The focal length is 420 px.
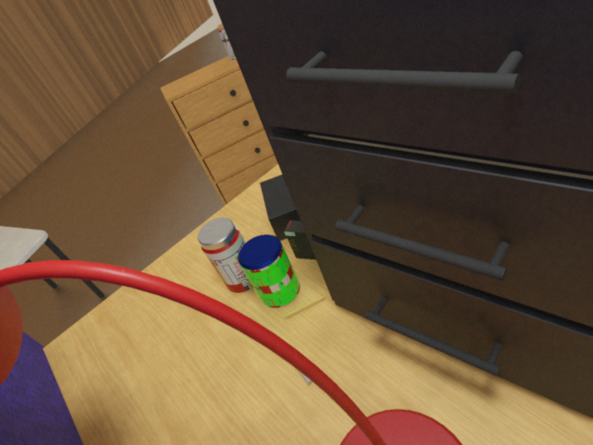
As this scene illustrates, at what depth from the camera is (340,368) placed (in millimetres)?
593

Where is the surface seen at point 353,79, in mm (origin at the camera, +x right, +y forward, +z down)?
(39, 283, -97)

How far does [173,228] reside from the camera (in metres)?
2.369

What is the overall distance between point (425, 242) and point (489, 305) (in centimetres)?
9.3

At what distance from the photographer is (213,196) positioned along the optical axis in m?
2.479

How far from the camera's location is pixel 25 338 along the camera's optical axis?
0.757m

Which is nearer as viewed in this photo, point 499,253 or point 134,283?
point 134,283

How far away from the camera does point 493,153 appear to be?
300mm

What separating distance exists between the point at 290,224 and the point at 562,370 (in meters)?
0.443

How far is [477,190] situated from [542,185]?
0.048 m

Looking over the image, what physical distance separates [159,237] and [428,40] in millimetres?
2255

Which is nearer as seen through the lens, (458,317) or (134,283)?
(134,283)

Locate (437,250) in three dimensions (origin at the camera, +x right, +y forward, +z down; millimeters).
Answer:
(124, 364, 24)

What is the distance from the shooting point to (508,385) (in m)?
0.514

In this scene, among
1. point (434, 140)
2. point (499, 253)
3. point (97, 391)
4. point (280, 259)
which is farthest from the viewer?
point (97, 391)

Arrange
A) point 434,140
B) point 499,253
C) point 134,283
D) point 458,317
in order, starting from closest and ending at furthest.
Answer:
point 134,283 → point 434,140 → point 499,253 → point 458,317

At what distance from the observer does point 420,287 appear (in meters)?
0.477

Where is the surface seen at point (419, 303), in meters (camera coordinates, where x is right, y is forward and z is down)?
(0.149, 0.502, 0.098)

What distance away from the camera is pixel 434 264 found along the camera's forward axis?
431 mm

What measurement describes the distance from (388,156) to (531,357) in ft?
0.899

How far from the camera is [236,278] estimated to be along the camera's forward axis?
28.28 inches

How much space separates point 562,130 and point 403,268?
251mm
